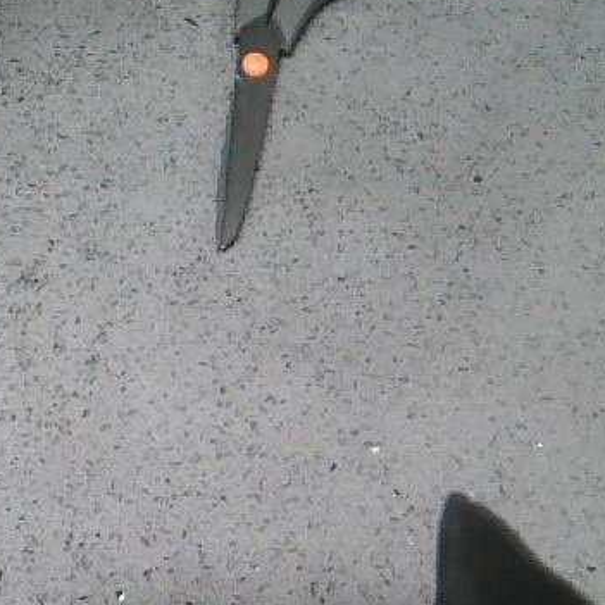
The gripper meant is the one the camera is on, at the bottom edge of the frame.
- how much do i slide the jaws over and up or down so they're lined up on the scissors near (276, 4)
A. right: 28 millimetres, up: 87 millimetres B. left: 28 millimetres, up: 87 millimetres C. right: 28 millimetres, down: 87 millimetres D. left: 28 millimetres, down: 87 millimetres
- A.
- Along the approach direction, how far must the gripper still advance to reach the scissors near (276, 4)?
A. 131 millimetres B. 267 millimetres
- B.
